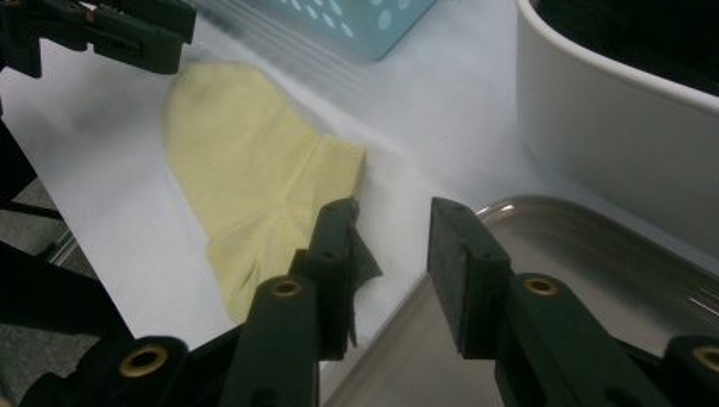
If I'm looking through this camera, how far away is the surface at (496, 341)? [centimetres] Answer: about 7.3 centimetres
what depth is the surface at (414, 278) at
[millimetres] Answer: about 157 millimetres
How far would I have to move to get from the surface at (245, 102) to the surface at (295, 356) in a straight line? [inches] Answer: about 7.6 inches
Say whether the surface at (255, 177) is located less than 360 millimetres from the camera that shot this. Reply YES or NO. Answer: YES
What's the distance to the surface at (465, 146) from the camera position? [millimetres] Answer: about 172 millimetres
